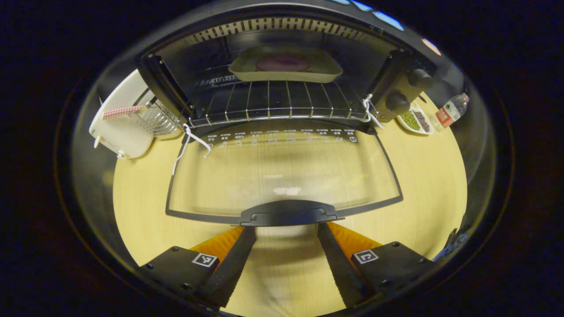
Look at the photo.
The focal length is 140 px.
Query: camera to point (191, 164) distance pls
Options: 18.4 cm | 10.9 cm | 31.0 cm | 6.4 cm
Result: 18.4 cm
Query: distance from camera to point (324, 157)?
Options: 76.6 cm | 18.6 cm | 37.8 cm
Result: 18.6 cm
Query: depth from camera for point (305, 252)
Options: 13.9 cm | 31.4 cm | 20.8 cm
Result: 13.9 cm
